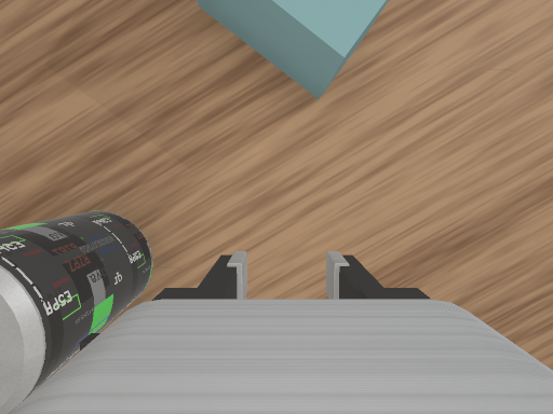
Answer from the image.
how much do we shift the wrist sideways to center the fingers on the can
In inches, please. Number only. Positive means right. -3.8
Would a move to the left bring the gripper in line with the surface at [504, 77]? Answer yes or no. no
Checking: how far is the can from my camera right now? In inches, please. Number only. 4.9
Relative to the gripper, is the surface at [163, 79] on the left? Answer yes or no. yes
